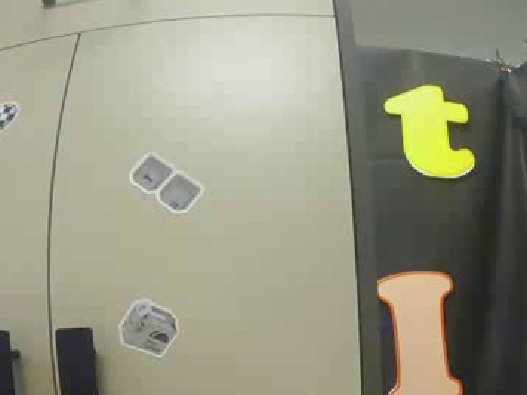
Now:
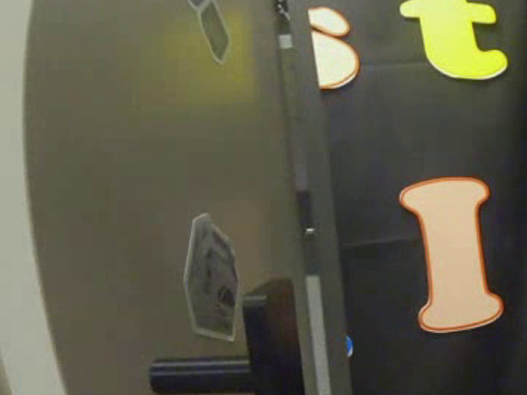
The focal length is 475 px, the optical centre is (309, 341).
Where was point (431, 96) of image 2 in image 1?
[405, 193]
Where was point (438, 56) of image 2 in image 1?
[415, 154]
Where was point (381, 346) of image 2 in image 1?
out of view
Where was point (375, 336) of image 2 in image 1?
out of view
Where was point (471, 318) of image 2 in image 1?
out of view
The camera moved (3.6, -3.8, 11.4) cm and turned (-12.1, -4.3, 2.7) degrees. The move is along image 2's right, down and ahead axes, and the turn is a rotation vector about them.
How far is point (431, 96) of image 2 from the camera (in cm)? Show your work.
Match in image 1: (405, 193)
Lens distortion: too large to triangulate
Depth by eye ≈ 75.1 cm
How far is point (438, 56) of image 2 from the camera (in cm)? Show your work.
Match in image 1: (415, 154)
Lens distortion: too large to triangulate
Depth by eye ≈ 73.0 cm
